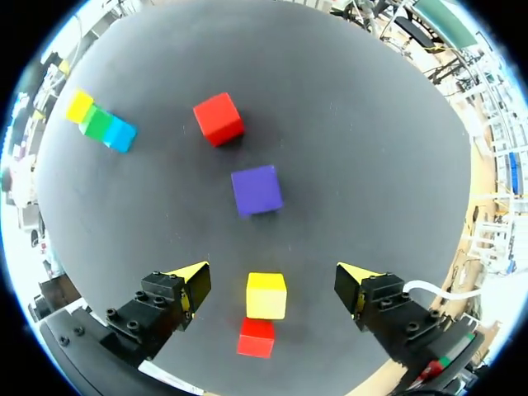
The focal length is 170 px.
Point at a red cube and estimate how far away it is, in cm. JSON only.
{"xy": [217, 115], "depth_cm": 11.8}
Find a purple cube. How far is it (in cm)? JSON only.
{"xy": [256, 186], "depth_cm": 11.7}
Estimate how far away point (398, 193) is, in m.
0.151
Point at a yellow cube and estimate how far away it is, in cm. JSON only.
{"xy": [266, 288], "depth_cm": 11.9}
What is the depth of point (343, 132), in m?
0.149
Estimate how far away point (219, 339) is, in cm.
14.5
